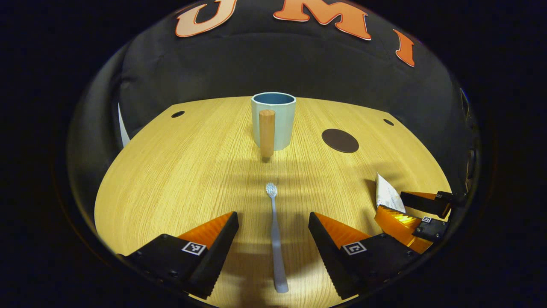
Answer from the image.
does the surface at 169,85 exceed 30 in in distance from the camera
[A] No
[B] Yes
A
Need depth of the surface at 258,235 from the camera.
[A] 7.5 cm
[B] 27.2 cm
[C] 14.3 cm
C
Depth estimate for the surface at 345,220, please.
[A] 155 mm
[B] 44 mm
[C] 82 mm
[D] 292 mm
A
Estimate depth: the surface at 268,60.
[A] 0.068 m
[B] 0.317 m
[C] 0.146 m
B
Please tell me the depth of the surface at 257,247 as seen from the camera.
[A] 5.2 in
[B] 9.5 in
A
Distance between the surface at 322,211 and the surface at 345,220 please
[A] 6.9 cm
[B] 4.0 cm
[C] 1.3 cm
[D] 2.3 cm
B
